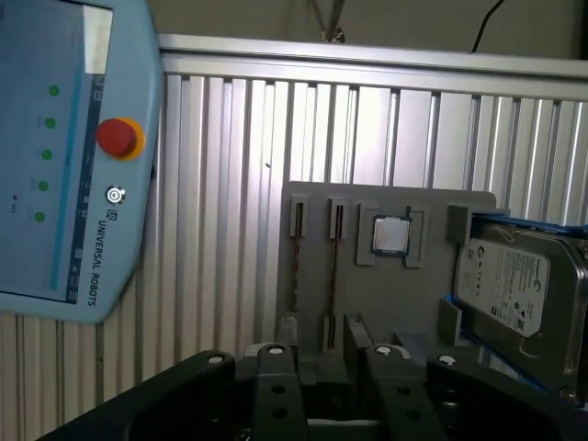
**Question:** If the arm slides the hard drive to the right in the image, does that move it away from or toward the square silver processor chip at (390,229)?
**Answer:** away from

**Question:** Which way, left or right in the camera view, would the square silver processor chip at (390,229) need to slide to close the horizontal gap with the hard drive?
**Answer:** right

